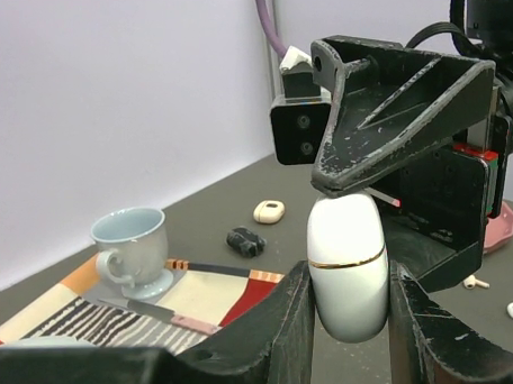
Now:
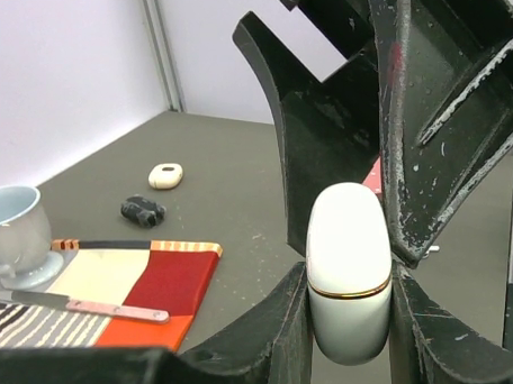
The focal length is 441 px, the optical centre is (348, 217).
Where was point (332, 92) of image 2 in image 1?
moved
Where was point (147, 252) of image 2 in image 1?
[246, 279]
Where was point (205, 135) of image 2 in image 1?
[307, 177]
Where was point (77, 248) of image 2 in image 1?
[185, 269]
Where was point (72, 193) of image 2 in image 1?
[187, 220]
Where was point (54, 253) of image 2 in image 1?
[167, 270]
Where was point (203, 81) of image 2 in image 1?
hidden
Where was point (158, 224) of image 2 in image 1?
[257, 255]
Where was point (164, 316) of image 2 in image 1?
hidden
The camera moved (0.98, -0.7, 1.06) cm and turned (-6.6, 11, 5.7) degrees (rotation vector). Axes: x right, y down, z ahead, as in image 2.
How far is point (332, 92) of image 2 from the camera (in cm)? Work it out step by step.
Match in image 1: it moved, so can't triangulate
Depth by eye ≈ 23.0 cm
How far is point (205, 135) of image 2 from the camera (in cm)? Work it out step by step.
Match in image 1: (307, 177)
Lens distortion: small
Corrected for the turn = (307, 177) rotated by (6.6, -11, -5.7) degrees = (211, 131)
Shift in x = 211 - 205 = 6 px, too small to triangulate
Depth by eye ≈ 82.4 cm
